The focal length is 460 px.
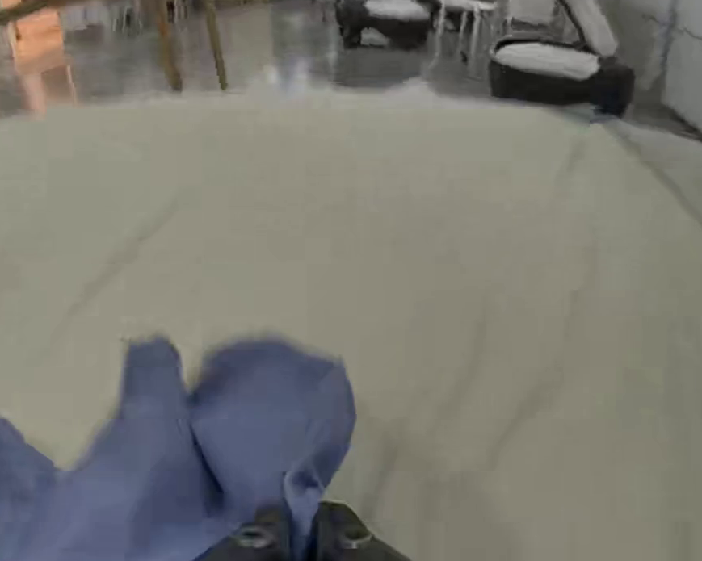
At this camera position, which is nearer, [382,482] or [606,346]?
[382,482]

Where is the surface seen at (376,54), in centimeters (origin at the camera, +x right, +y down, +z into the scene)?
(21.9, -168.7, 317.9)

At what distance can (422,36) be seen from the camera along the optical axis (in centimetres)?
311.6

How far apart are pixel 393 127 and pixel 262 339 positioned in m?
0.410

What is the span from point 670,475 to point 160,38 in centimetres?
177.1

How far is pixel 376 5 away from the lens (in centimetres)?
295.4

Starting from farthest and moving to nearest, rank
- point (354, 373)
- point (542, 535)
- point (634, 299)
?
point (634, 299) > point (354, 373) > point (542, 535)

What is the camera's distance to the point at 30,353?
27.8 centimetres

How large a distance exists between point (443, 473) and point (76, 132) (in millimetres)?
797

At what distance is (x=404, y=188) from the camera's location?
17.87 inches

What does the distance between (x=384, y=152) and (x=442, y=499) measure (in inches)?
16.18

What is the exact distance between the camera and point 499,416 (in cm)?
24.4

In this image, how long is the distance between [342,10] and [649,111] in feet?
7.123

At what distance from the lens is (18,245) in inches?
15.68

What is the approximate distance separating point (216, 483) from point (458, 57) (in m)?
3.404

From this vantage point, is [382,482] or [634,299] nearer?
[382,482]

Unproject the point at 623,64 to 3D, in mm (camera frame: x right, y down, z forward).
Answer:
(1295, -1030, 1790)

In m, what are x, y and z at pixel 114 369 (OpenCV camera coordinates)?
(-0.155, 0.057, 0.269)

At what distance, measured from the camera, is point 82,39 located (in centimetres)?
536.1

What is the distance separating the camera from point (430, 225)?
39.8cm

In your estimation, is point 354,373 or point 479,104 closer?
point 354,373

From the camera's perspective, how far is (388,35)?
120.64 inches

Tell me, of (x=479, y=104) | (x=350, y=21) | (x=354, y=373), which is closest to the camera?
(x=354, y=373)
